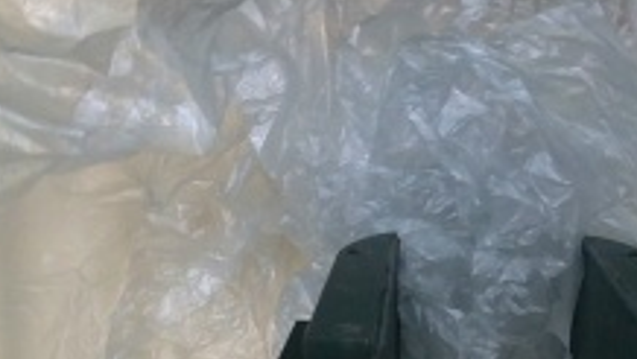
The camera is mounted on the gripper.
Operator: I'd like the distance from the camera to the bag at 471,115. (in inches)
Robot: I'd say 4.5 inches.
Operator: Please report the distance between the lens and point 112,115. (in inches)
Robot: Looks like 8.1 inches.
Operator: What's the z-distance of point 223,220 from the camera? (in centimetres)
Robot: 17.5 centimetres.
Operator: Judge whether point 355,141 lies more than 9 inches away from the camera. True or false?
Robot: False.
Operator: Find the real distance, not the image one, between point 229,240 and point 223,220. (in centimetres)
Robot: Straight line: 0.7 centimetres.
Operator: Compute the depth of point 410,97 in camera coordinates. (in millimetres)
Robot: Roughly 121 millimetres.
